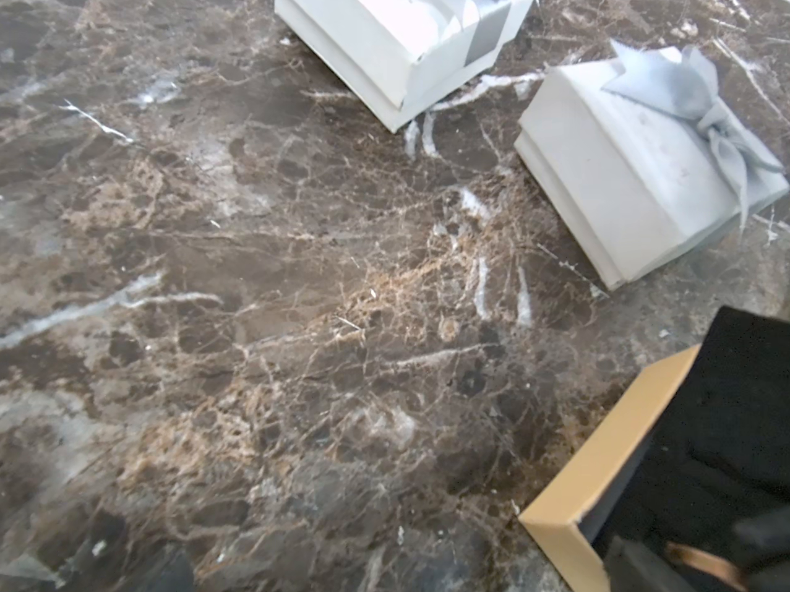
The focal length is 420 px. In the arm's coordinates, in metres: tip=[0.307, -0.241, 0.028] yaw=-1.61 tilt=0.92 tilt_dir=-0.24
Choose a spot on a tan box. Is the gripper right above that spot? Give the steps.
Tan box: at (586, 488)
Where the gripper would land: (380, 559)
Error right in the picture ≈ 0.050 m
Error up in the picture ≈ 0.016 m
Picture right, in the arm's axes = (cos(yaw), sin(yaw)) = (cos(-1.61), sin(-1.61)) = (-0.039, -0.999)
Picture up, in the arm's axes = (-sin(yaw), cos(yaw)) = (0.999, -0.039)
Move = error right × picture right + error up × picture up = 0.050 × (-0.039, -0.999) + 0.016 × (0.999, -0.039) = (0.014, -0.051) m
Target = tip + move = (0.307, -0.241) + (0.014, -0.051) = (0.321, -0.292) m
Length of the move = √(0.014² + (-0.051)²) = 0.053 m
Lined up (within 0.02 m)? 0.053 ≥ 0.02, so no
